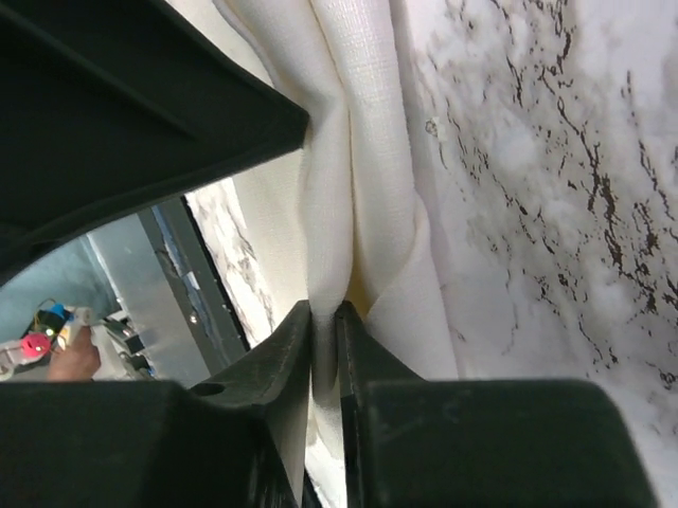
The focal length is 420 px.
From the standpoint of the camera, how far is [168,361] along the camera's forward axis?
1.987ft

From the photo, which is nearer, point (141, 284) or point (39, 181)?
point (39, 181)

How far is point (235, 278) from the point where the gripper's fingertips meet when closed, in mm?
137

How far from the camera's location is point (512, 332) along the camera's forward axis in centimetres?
11.9

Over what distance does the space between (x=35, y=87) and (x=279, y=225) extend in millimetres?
109

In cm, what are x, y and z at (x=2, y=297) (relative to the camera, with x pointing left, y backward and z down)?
(61.8, -74.8, 7.6)

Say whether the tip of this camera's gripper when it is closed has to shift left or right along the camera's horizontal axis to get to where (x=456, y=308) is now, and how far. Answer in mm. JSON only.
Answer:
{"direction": "right", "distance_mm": 42}

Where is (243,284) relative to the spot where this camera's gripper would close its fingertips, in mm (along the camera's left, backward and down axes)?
(57, -115, -2)

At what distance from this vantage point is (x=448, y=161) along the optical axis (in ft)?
0.37

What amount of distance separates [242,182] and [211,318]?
7.93 inches

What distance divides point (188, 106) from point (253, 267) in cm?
14.7

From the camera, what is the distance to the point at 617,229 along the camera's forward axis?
87mm

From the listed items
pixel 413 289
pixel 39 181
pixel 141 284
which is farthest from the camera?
pixel 141 284

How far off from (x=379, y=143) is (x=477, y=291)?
0.05 meters

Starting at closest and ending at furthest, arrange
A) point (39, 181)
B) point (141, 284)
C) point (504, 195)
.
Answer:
point (39, 181) → point (504, 195) → point (141, 284)

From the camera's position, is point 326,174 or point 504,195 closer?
point 504,195

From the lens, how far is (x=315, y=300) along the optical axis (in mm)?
138

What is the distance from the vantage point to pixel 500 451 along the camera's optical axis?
30 mm

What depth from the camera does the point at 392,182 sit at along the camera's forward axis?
0.12 metres

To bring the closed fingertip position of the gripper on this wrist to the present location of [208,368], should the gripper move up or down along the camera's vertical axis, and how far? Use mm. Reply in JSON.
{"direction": "down", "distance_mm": 97}

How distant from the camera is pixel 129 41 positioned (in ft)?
0.31

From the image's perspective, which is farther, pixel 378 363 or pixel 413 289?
pixel 413 289

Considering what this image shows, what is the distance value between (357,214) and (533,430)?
4.07 inches

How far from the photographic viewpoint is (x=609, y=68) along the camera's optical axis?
0.252 feet

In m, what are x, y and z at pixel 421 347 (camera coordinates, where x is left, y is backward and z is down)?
(-0.025, -0.133, 0.029)

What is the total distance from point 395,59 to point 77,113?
3.00 inches

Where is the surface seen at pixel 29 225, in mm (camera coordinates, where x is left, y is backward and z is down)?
(57, -75, -6)
